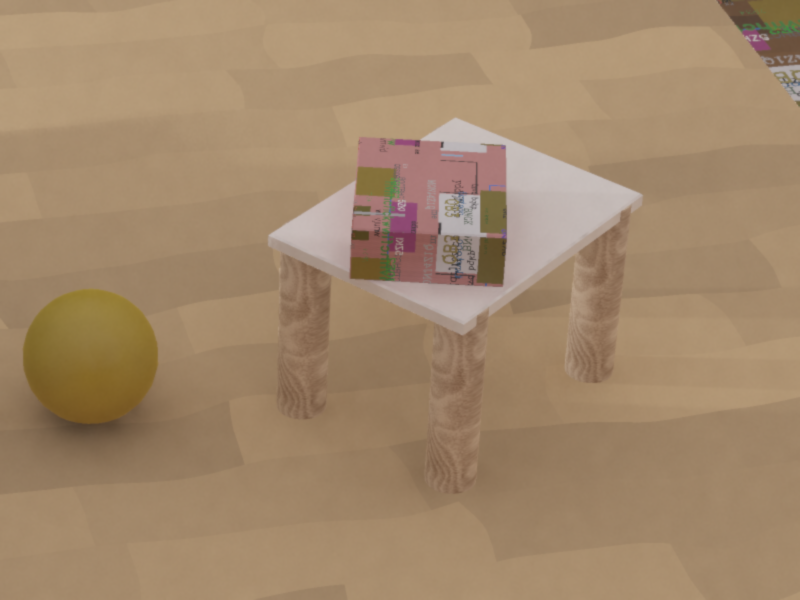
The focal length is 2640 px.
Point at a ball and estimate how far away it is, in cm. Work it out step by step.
Position in the image: (90, 356)
Opposite edges: (23, 356), (157, 356)
Span in pixels = 157 - 23 = 134 px
True span ~ 6.5 cm
Distance from the camera = focal length * true span / span in pixels = 2640 * 6.5 / 134 = 128.1 cm
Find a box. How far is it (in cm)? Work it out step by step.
Position in the image: (429, 212)
Opposite edges: (353, 207), (506, 216)
Span in pixels = sqrt((506 - 353)**2 + (216 - 207)**2) = 153 px
True span ~ 7.2 cm
Distance from the camera = focal length * true span / span in pixels = 2640 * 7.2 / 153 = 124.2 cm
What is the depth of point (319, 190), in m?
1.51
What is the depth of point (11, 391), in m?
1.33
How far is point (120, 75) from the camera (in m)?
1.61
